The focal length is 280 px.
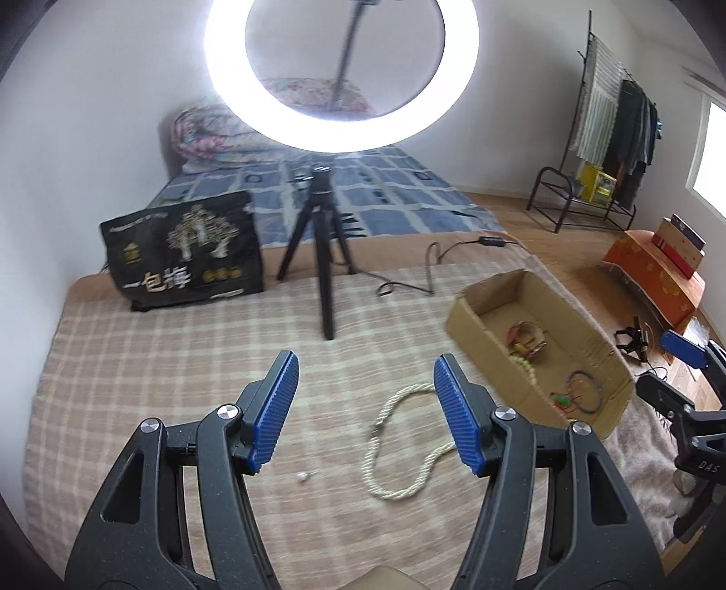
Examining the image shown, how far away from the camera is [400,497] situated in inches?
7.68

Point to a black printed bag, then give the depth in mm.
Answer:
[186, 254], 311 mm

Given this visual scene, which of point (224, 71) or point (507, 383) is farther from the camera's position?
point (507, 383)

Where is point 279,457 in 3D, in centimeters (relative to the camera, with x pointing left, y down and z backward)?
(7.9, 16.0, -21.7)

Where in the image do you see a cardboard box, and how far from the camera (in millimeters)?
(458,313), 323 millimeters

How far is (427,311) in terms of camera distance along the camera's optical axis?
0.388m

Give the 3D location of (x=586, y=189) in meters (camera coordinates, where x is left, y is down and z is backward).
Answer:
(-1.643, -0.714, -1.495)

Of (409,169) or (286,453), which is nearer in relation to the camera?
(286,453)

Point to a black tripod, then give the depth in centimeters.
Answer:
[325,254], 31.6 centimeters

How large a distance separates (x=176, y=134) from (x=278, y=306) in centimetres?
80.5

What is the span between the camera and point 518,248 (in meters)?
0.566

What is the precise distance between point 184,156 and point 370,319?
0.965 metres

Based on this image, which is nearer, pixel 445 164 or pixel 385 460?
pixel 385 460

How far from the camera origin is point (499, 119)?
56.26 inches

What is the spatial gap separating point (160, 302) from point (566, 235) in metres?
2.062

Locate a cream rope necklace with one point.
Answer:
[399,447]

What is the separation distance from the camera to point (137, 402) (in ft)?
0.722

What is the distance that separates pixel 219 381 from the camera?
0.268 metres

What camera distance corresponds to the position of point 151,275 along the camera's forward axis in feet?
0.986

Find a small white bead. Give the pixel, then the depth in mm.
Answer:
[302, 477], 204 mm

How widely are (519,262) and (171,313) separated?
0.625 m

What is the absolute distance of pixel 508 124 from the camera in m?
1.463
